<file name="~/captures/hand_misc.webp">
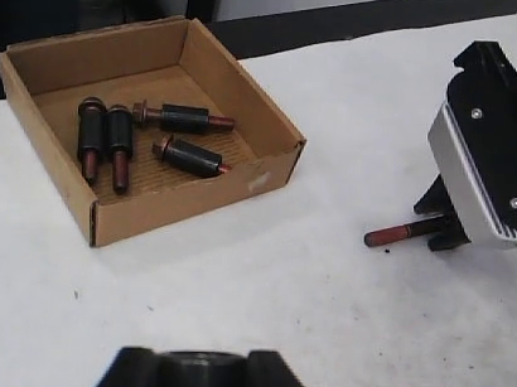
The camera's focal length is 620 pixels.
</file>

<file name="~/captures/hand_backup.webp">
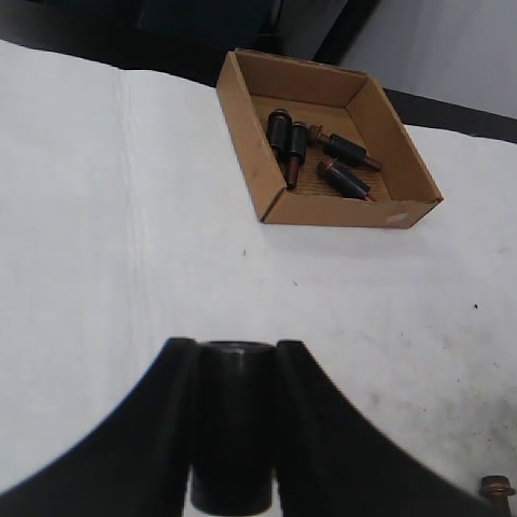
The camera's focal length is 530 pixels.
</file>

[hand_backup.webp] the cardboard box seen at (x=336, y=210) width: 16.4cm
